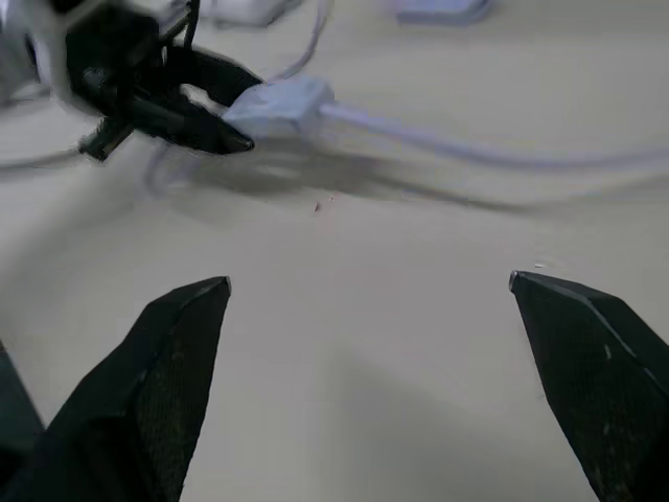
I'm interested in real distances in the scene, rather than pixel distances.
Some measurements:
straight-line distance point (225, 71) to point (58, 21)	82 millimeters
depth of point (58, 21)	193 millimeters
farther one between point (225, 71) and point (419, 221)	point (225, 71)
Distance (point (117, 52), point (322, 195))	128 millimeters
measured distance point (24, 382) to point (320, 195)	184 millimeters
